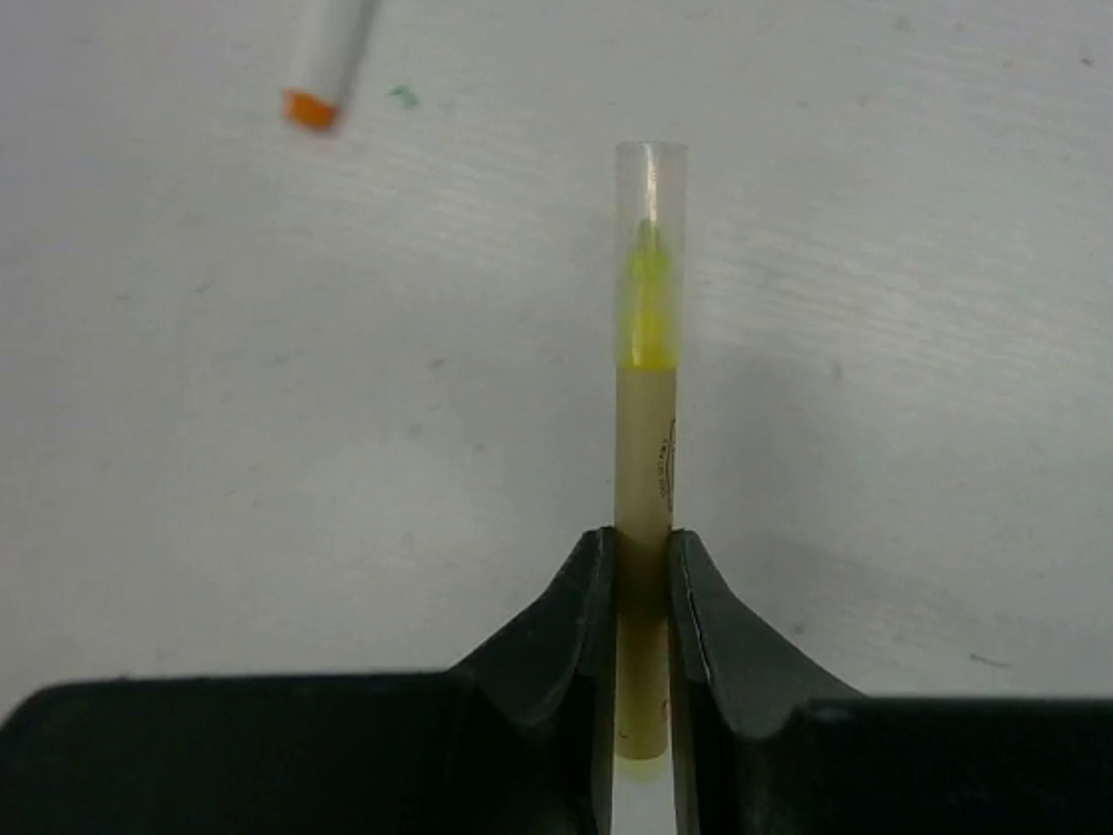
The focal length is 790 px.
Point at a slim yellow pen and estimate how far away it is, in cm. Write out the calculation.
Location: (652, 346)
Edge pixels: (617, 451), (674, 451)
Apparent size = 674 - 617 = 57 px
Physical size ~ 1.0 cm
Distance = focal length * physical size / apparent size = 790 * 1.0 / 57 = 13.9 cm
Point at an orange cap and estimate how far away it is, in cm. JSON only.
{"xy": [307, 112], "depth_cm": 19.7}
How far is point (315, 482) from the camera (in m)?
0.21
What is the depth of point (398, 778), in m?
0.03
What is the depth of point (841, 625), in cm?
19.9
